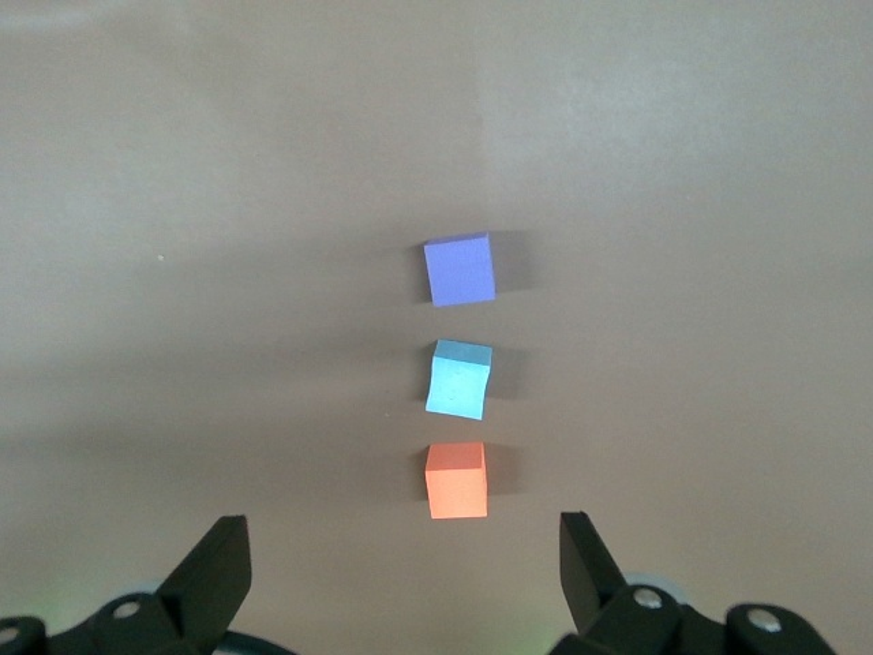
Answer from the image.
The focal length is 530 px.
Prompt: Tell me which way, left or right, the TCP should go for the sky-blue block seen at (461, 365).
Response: right

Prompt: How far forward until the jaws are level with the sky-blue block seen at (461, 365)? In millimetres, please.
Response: 373 mm

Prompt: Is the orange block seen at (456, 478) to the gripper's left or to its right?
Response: right

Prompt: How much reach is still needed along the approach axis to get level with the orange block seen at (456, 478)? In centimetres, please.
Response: 39.4 cm

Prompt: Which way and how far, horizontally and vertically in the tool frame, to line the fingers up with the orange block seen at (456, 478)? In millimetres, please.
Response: 32 mm right; 148 mm down

